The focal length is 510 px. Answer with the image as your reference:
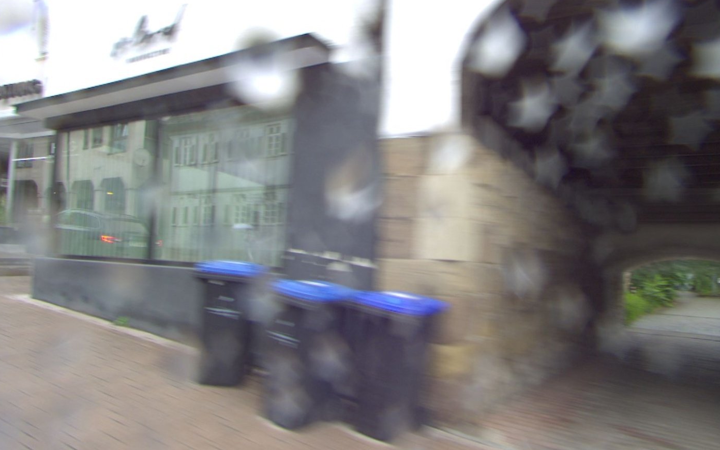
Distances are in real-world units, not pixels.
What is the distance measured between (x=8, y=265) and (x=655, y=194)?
14.0 m

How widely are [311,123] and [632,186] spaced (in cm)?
898

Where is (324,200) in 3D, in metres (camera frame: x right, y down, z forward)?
(-0.32, -0.22, 4.87)

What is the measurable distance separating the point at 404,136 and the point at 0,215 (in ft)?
39.0

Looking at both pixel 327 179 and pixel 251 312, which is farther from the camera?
pixel 327 179

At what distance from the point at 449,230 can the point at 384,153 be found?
0.93m

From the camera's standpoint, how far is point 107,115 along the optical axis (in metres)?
6.97

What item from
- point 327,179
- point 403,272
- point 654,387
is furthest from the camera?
point 654,387

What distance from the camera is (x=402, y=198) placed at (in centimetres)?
450

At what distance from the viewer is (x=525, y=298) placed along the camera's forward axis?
19.2 ft

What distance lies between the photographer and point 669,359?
9086 mm

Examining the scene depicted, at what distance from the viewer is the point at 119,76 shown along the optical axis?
272 inches

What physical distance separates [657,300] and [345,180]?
70.2 feet

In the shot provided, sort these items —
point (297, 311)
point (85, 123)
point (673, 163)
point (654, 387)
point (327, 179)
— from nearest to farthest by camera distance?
point (297, 311), point (327, 179), point (654, 387), point (85, 123), point (673, 163)

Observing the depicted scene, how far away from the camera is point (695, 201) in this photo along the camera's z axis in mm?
12657

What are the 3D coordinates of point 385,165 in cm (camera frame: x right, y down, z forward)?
(24, -51, 464)

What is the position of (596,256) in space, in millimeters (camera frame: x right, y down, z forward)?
(4960, 640, 10346)

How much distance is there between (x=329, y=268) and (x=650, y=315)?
17.5 m

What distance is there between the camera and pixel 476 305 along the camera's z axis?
446 cm

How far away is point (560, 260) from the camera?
742cm

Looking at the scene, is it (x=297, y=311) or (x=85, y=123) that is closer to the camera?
(x=297, y=311)

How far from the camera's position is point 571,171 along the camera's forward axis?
10.3m

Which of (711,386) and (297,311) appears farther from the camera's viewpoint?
(711,386)
